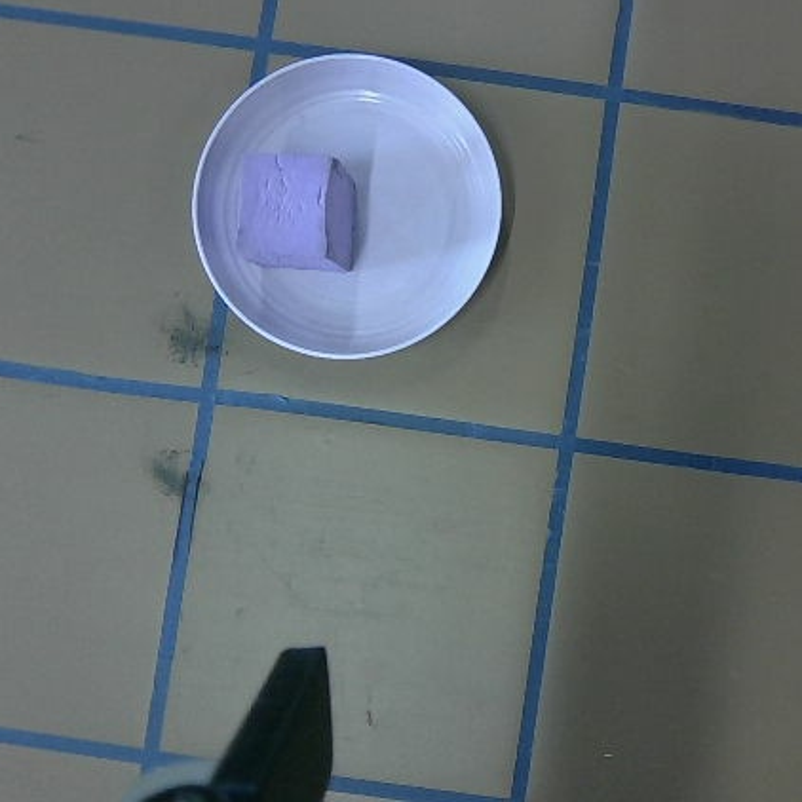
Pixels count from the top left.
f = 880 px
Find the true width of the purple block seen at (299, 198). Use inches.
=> 2.8
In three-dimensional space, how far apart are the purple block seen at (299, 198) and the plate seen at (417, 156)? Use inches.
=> 3.8
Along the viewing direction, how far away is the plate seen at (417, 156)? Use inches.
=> 23.3
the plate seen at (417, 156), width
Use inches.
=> 7.8
